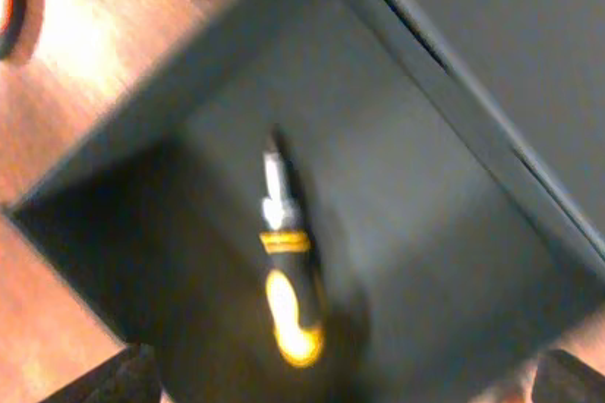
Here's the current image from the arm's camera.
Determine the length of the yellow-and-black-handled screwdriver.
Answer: 12.2 cm
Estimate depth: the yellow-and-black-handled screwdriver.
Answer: 24.6 cm
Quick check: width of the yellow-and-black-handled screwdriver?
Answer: 2.3 cm
